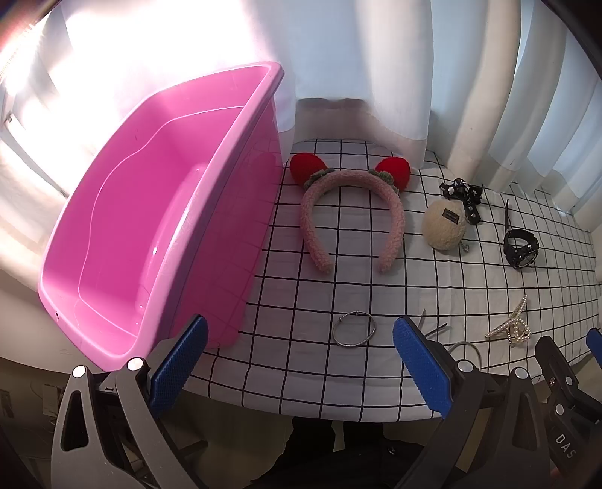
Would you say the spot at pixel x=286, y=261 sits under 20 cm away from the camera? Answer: no
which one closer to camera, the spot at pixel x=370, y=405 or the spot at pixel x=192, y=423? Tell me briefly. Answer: The nearer one is the spot at pixel x=370, y=405.
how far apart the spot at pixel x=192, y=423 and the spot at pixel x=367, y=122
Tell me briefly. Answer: Around 128.6 cm, point to point.
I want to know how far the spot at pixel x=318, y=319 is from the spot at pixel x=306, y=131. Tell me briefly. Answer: 33.5 cm or so.
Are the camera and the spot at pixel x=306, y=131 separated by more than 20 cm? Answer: yes
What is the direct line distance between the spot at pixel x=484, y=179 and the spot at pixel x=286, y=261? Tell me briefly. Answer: Best guess: 39.7 cm.
